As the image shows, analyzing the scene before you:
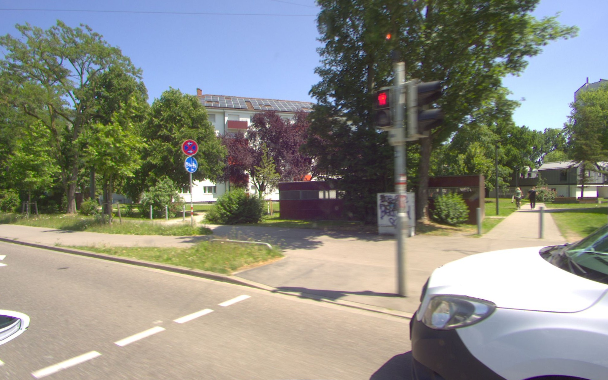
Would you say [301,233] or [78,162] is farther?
[78,162]

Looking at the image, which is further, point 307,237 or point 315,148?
point 315,148

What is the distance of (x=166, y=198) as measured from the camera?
70.5 ft

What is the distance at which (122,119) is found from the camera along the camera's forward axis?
14.5 meters

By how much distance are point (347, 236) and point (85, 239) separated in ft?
30.2

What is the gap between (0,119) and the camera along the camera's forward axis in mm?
40445

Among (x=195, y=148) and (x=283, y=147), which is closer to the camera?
(x=195, y=148)

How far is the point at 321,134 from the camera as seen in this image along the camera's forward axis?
12691 millimetres

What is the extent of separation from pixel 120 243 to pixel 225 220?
6.02 meters

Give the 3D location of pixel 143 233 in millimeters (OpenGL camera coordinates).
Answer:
(-6250, -1425, -12088)

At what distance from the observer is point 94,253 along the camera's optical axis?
8.39 meters

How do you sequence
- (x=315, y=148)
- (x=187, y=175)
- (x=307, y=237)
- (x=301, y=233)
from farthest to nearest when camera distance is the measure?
(x=187, y=175), (x=315, y=148), (x=301, y=233), (x=307, y=237)

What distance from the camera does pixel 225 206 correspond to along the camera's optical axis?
15.7 metres

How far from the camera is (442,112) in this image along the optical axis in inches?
167

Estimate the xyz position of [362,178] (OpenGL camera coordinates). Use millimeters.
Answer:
(2290, 664, -12263)

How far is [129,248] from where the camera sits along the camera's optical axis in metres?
8.91

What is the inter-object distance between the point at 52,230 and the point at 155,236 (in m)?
6.86

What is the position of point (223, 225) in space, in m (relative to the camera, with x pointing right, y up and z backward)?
(-3.93, -1.38, -15.08)

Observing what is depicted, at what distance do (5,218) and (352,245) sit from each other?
2392 cm

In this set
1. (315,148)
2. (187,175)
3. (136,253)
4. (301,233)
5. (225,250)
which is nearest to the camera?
(225,250)

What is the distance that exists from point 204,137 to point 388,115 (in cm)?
2369

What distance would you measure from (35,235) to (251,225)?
859cm

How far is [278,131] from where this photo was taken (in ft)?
91.4
